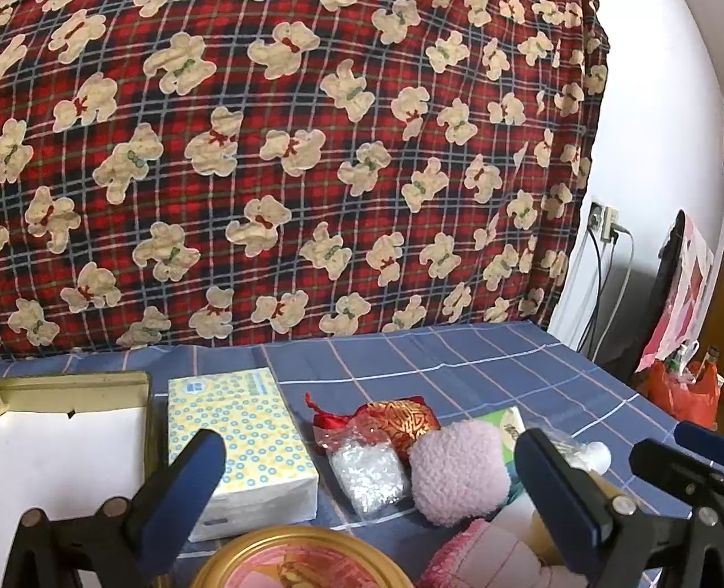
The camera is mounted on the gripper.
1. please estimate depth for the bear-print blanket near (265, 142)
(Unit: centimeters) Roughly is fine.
Around 35 centimeters.
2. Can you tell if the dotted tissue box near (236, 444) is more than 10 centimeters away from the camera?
yes
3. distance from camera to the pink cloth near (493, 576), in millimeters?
It's roughly 132 millimeters from the lens.
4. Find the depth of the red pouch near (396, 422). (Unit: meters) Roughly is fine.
Depth: 0.28 meters.
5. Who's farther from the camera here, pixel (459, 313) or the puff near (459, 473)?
The farther one is pixel (459, 313).
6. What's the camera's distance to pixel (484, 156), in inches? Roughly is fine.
That's 20 inches.
